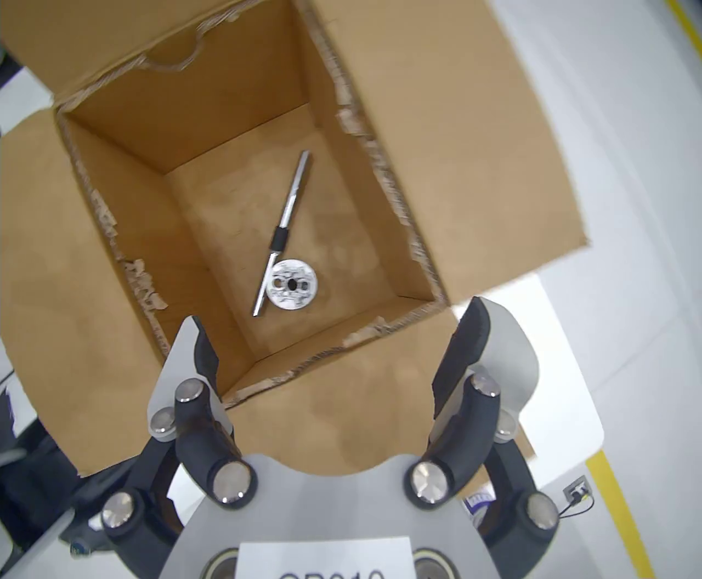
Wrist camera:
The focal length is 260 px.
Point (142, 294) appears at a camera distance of 0.228 m.
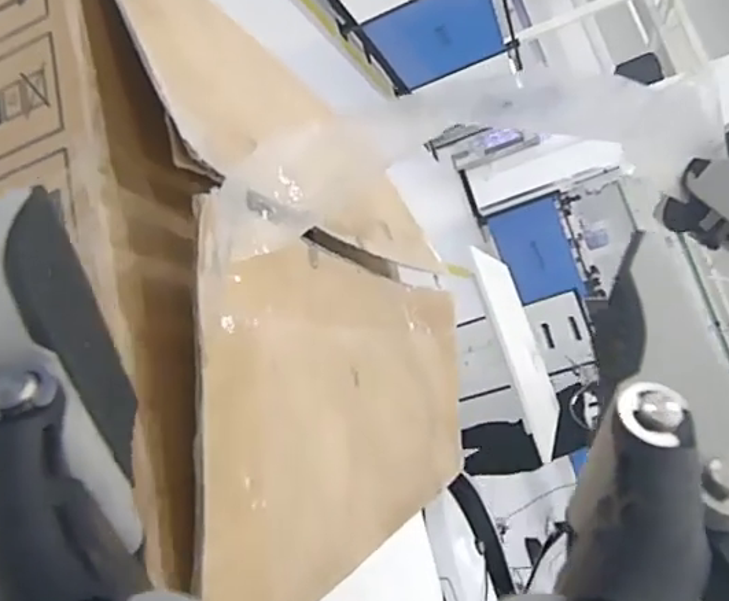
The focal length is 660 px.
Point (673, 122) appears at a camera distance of 0.268 m.
